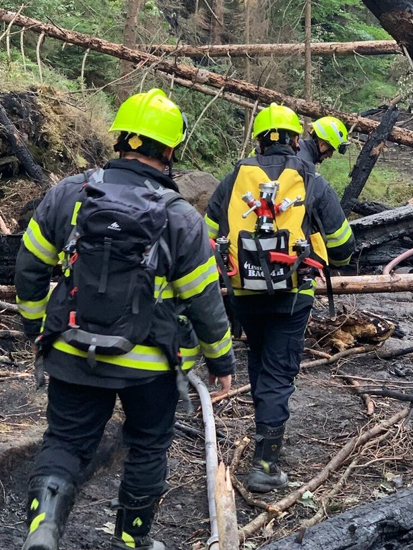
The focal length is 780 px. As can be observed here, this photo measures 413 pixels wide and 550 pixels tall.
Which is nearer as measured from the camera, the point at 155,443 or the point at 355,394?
the point at 155,443

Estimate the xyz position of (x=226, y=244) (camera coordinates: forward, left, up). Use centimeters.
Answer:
(496, -13, 20)

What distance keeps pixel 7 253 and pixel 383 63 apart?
64.9ft

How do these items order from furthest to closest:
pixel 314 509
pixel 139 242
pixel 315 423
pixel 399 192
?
pixel 399 192 > pixel 315 423 > pixel 314 509 > pixel 139 242

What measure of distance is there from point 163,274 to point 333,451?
2614 millimetres

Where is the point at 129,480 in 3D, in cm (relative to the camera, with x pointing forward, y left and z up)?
(375, 36, -96)

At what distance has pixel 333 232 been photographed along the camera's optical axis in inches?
197

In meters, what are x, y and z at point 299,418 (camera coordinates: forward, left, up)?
(5.99, -0.71, -1.09)

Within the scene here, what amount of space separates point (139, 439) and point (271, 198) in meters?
1.82

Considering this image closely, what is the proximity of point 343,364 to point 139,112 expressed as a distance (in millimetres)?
4343

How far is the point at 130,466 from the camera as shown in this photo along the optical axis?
12.2 feet

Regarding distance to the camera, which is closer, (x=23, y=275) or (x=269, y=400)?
(x=23, y=275)

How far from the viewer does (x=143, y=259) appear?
326 cm

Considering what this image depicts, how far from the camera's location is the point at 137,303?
3.30 metres

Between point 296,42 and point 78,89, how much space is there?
6825 mm

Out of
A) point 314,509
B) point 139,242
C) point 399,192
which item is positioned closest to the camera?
point 139,242

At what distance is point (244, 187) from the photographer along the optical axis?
16.1 feet

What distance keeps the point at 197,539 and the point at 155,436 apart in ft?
2.93

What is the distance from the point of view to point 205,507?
15.2 feet

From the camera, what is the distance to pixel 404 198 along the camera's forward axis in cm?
1377

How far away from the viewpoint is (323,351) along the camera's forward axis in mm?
7366

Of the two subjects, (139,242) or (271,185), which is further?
(271,185)

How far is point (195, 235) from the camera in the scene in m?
3.41
